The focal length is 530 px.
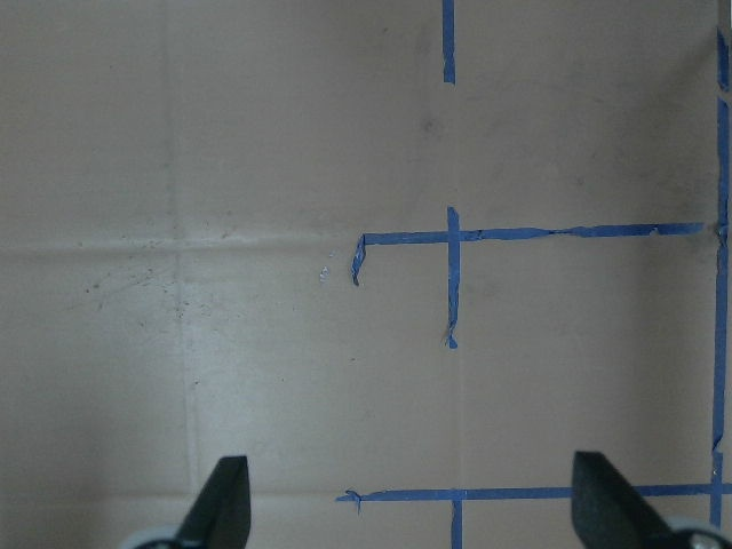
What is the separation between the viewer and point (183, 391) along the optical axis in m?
0.496

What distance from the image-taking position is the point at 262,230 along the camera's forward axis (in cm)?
48.3

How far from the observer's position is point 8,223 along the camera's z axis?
48.8 cm

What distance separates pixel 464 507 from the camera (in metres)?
0.498

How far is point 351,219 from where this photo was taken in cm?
48.0

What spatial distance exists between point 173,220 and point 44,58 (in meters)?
0.184

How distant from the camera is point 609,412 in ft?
1.599

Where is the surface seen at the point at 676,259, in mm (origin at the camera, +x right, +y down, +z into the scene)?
(275, -14, 475)

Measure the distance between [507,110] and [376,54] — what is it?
125 mm

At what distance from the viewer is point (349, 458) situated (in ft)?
1.631

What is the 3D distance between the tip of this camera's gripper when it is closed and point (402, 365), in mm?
331

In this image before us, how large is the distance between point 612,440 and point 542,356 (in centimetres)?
10.3

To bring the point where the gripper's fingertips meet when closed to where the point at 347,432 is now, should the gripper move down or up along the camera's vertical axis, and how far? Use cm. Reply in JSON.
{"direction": "down", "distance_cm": 9.0}

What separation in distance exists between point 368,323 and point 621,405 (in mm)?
243

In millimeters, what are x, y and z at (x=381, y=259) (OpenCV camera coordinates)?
(12, -14, 482)

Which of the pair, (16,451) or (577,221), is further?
(16,451)

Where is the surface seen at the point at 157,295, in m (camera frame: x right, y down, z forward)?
(-0.194, 0.020, 0.490)

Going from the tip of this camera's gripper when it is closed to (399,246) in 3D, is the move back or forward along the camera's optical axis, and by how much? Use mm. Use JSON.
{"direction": "forward", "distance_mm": 320}

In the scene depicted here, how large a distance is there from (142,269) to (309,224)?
0.159 meters

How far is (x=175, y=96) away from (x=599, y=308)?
0.426m

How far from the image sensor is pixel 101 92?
1.563ft

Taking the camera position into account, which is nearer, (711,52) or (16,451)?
(711,52)

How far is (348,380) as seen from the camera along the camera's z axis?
492mm

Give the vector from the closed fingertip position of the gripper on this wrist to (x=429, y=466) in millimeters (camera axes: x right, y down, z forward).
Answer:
(45, 121, 336)

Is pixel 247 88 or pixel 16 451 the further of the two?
pixel 16 451
